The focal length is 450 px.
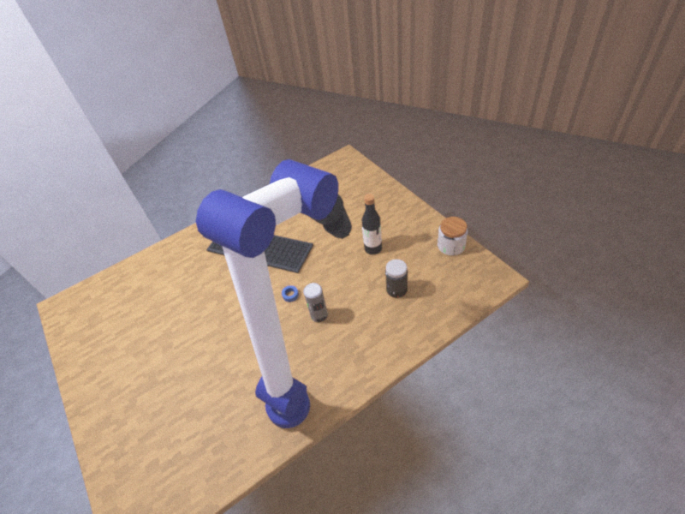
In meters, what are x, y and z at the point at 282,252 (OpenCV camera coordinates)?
(-0.205, -0.016, 1.516)

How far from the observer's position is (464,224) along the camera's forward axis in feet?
4.591

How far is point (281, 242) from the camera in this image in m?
1.551

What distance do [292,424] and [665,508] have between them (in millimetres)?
1585

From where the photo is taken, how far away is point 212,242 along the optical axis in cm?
157.9

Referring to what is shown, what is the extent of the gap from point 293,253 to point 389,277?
14.83 inches

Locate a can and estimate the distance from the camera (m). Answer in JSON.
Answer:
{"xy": [316, 302], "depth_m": 1.256}

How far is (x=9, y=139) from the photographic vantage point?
1.764 metres

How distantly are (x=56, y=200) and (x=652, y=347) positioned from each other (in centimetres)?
285.8

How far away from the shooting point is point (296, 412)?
1129 millimetres

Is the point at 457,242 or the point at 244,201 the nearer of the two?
the point at 244,201

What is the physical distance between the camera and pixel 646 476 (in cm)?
178.7

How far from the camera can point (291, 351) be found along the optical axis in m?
1.283

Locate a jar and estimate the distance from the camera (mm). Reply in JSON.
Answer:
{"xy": [452, 236], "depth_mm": 1381}

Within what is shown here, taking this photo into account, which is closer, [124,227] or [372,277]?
[372,277]

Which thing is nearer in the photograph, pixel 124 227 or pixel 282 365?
pixel 282 365

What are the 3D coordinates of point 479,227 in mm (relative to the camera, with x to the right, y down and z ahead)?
(846, -182, 2744)

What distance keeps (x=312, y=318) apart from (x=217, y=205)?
2.275 ft

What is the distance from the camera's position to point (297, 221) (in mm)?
1629
